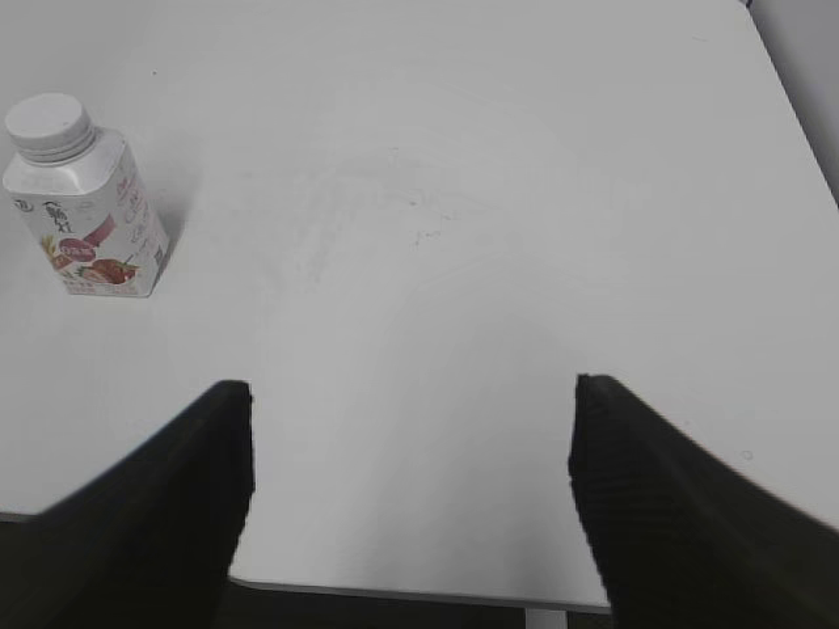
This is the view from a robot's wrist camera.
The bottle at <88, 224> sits 36.2 centimetres from the camera.
